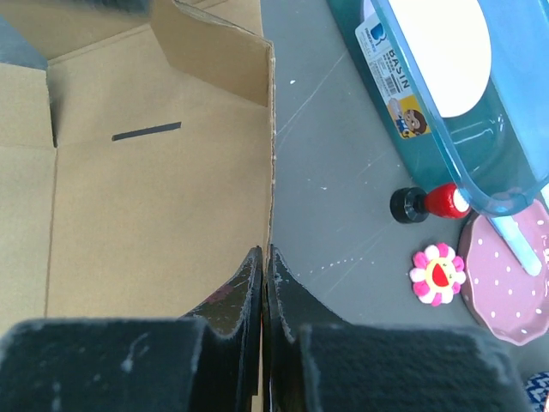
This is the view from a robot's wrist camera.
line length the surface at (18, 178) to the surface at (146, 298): 5 inches
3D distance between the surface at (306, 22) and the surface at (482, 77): 9 inches
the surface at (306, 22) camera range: 14 inches
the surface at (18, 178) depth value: 9 inches
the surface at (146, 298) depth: 8 inches
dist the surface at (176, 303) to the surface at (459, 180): 11 inches
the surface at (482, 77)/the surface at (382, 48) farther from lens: The surface at (482, 77)
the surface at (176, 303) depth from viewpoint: 8 inches
